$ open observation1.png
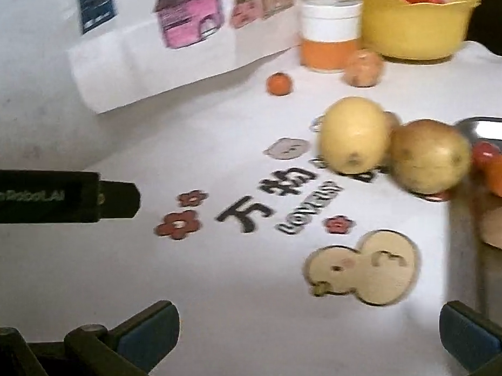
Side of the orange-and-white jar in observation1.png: right.
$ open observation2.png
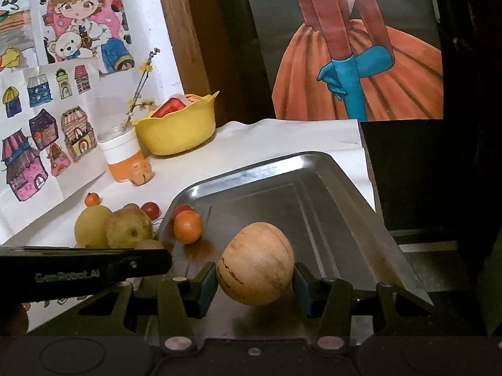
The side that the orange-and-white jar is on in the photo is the left.
